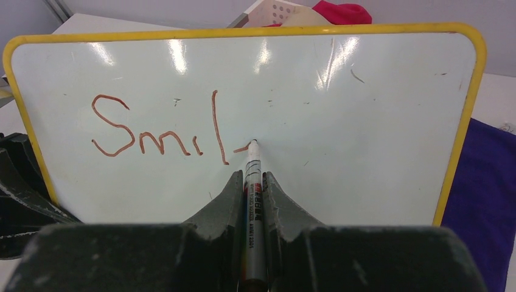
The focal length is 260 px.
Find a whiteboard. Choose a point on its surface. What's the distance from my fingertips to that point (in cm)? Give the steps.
Where the fingertips would meet: pixel (253, 176), depth ≈ 15.0 cm
Whiteboard: pixel (350, 97), depth ≈ 19.2 cm
Ahead = object depth - fingertip depth = 19.2 - 15.0 = 4.2 cm
Right of the fingertips ≈ 7.0 cm
Down from the fingertips ≈ -5.3 cm
Distance = √(ahead² + right² + down²) = √(4.2² + 7.0² + (-5.3)²) = 9.7 cm
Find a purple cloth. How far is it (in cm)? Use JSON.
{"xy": [479, 217], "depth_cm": 32.7}
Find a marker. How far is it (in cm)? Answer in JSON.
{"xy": [255, 223], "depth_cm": 10.2}
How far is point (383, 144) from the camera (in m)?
0.201
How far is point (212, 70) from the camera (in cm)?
19.6
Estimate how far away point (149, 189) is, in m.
0.235
